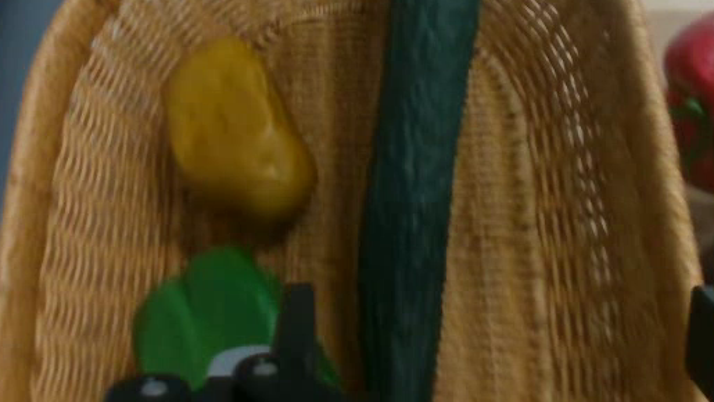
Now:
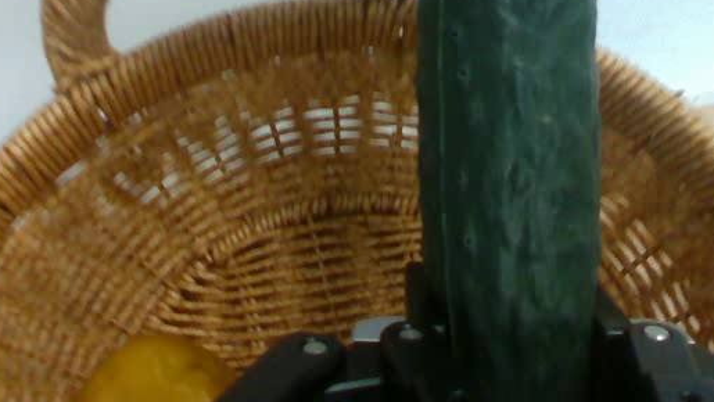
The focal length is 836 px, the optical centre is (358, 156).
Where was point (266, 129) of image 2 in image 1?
out of view
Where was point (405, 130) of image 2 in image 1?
out of view
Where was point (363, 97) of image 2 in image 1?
out of view
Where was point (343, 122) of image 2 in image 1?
out of view
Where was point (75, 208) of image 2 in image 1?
out of view
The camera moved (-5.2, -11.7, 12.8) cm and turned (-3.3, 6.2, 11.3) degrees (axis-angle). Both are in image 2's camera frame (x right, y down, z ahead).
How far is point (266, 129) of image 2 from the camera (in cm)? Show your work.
Same point in image 1: out of view, so can't triangulate
Estimated depth ~ 28.2 cm
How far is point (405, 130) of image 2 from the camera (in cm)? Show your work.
Same point in image 1: out of view, so can't triangulate
Estimated depth ~ 27.8 cm
